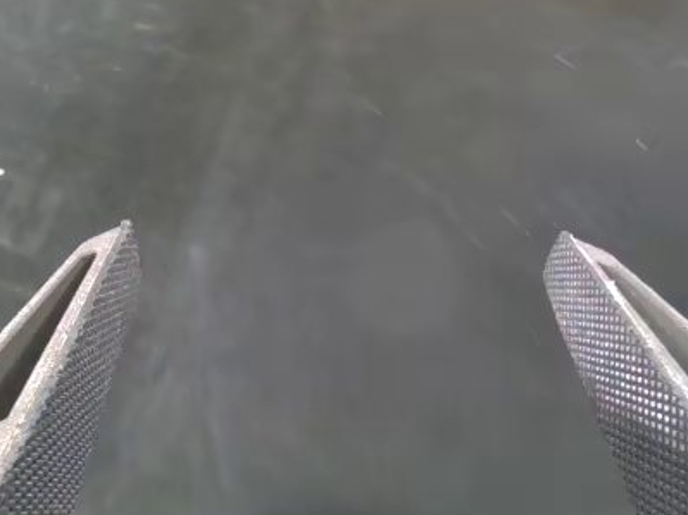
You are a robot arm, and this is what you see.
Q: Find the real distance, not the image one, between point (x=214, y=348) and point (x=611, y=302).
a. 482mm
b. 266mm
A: b
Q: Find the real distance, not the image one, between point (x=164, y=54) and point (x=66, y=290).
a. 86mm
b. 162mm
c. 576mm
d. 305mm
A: d
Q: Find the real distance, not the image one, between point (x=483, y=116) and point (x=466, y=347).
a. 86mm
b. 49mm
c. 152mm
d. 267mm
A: c
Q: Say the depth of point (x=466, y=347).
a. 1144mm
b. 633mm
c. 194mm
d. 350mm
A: d
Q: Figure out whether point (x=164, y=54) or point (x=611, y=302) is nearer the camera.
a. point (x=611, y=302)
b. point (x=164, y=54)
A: a
